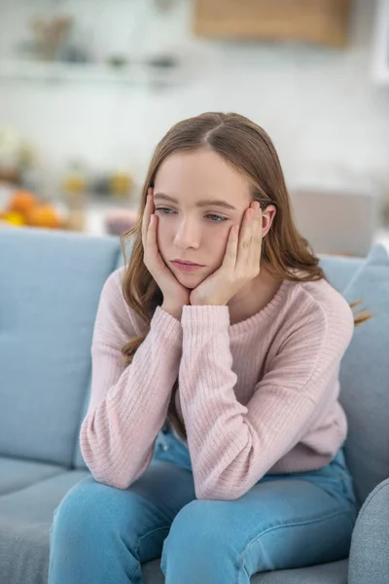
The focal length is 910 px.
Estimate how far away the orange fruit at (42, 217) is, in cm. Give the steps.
Edge pixels: (26, 218), (61, 218)
Physical size ≈ 10.4 cm
Apparent size = 61 − 26 = 35 px
Distance from the camera = focal length × physical size ÷ apparent size = 910 × 10.4 ÷ 35 = 270.4 cm
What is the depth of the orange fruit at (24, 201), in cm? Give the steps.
Edge pixels: (11, 197), (35, 206)
Physical size ≈ 7.8 cm
Apparent size = √((35 − 11)² + (206 − 197)²) = 26 px
Distance from the camera = focal length × physical size ÷ apparent size = 910 × 7.8 ÷ 26 = 273.0 cm
